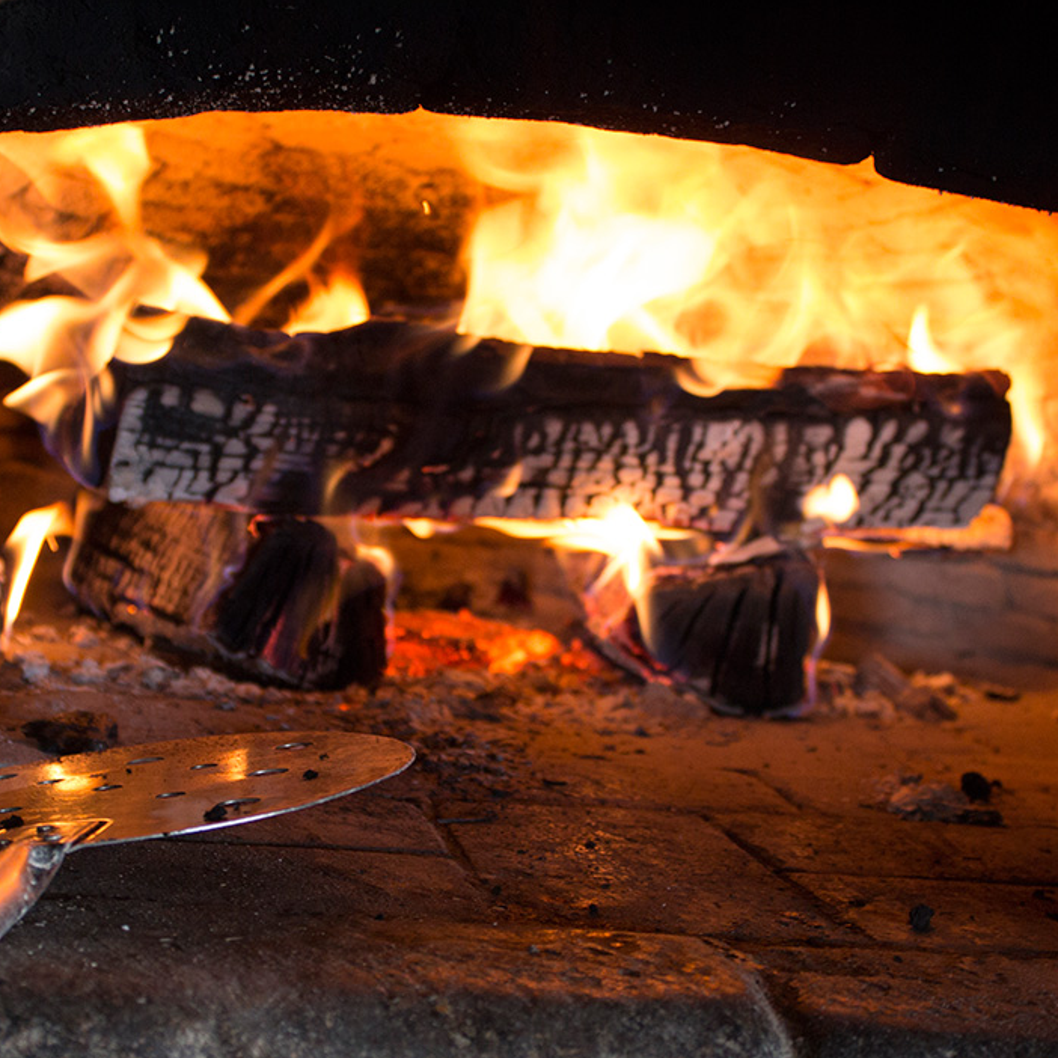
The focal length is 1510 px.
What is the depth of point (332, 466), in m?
0.72
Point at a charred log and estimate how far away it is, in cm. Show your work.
Pixel: (534, 430)
Opposite edges: (64, 430), (1004, 446)
Span in the image = √((1004 − 64)² + (446 − 430)²) = 940 px
Actual span ≈ 45.0 cm
Depth = focal length × actual span / span in the image = 1510 × 45.0 / 940 = 72.3 cm
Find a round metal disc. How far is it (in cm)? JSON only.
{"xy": [113, 796], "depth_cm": 44.0}
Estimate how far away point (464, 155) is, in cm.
80.1
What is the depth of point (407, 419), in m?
0.71
